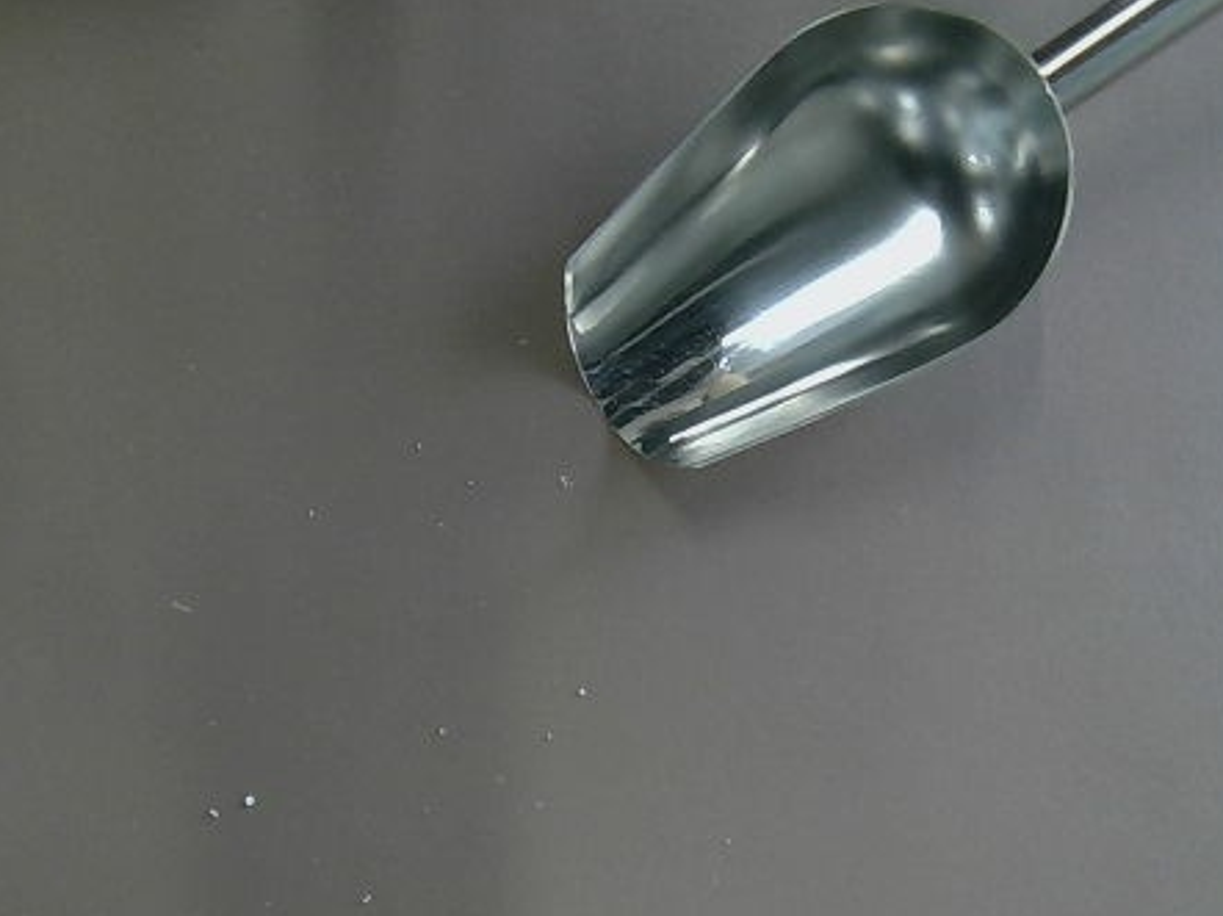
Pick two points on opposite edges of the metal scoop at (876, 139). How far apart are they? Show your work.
Physical size ~ 9.4 cm
Edge pixels: (784, 47), (1027, 290)
Apparent size = sqrt((1027 - 784)**2 + (290 - 47)**2) = 344 px
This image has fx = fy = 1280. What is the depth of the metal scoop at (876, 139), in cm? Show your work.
Depth = focal length * physical size / apparent size = 1280 * 9.4 / 344 = 35.0 cm
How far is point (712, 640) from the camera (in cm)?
38.2
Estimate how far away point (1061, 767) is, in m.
0.382
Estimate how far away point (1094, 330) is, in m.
0.385
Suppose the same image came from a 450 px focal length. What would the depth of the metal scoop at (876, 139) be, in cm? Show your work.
Depth = focal length * physical size / apparent size = 450 * 9.4 / 344 = 12.3 cm
